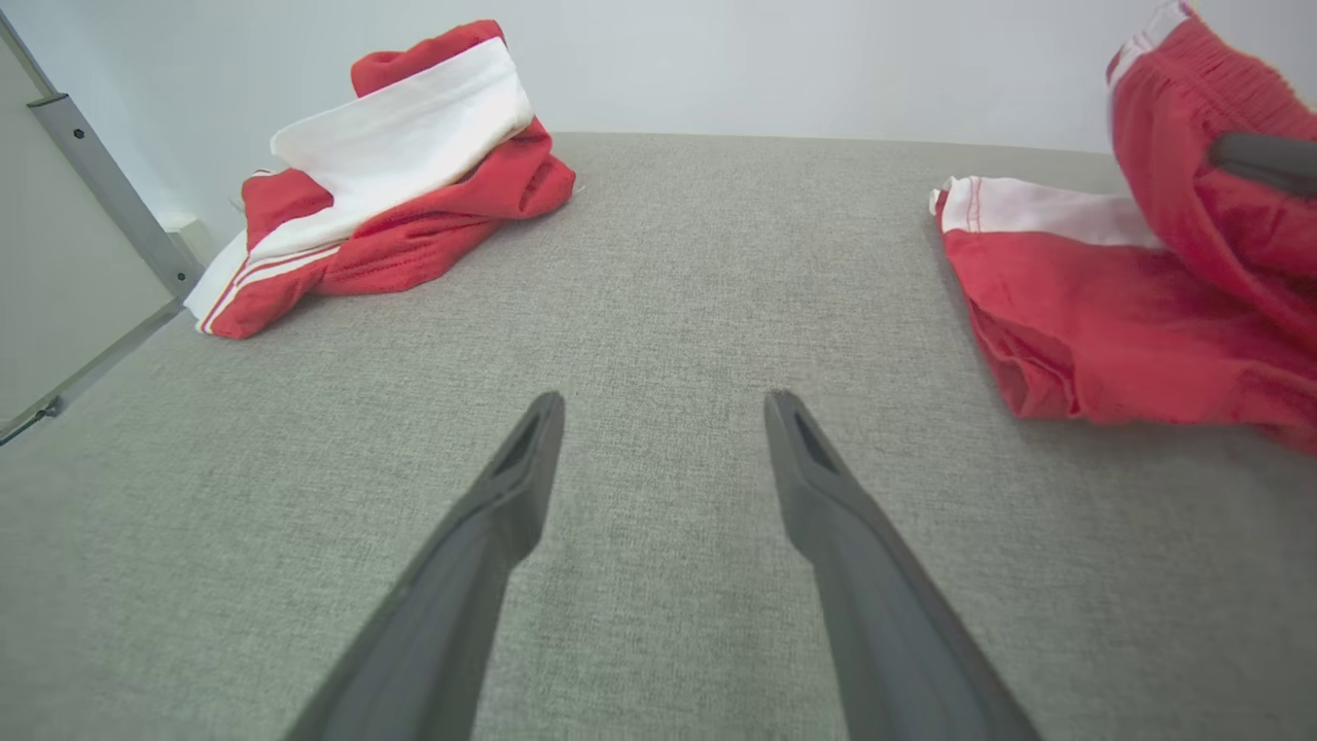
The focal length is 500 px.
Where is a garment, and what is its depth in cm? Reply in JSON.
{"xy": [423, 163], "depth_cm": 26.3}
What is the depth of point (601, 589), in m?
0.156
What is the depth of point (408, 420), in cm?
20.0
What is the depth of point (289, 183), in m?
0.289
